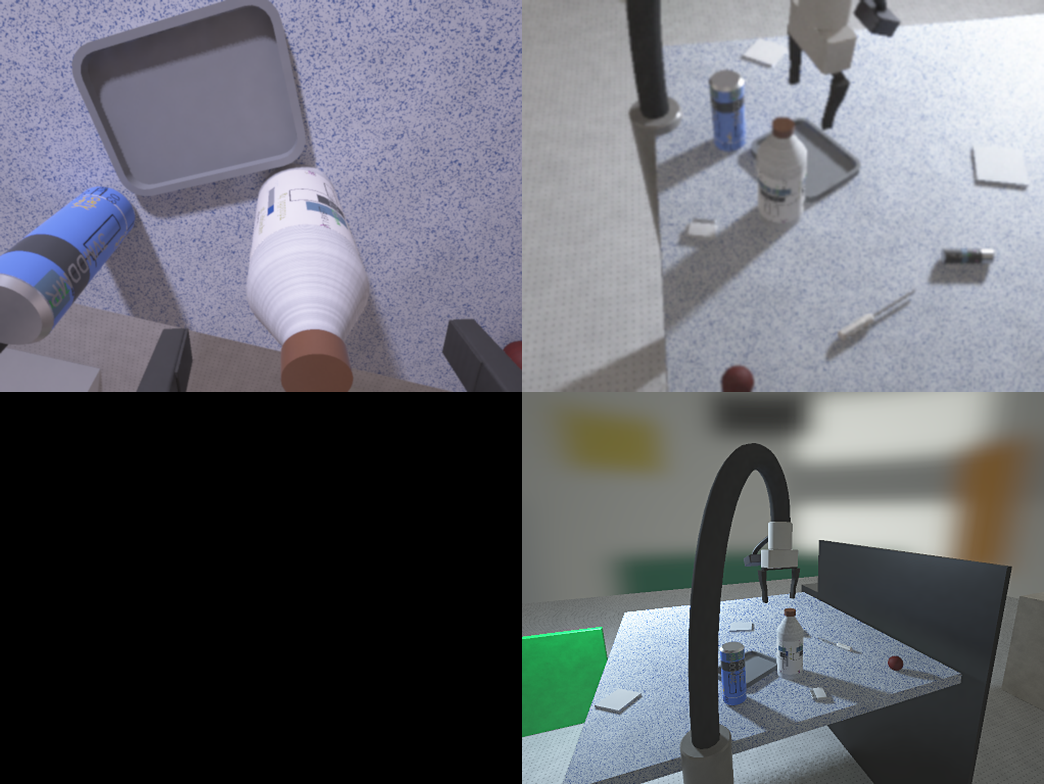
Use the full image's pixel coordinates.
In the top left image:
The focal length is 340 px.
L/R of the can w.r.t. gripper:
Left.
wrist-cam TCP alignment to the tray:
6.9 cm left; 5.7 cm up.
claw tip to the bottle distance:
5.6 cm.
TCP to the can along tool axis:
9.9 cm.
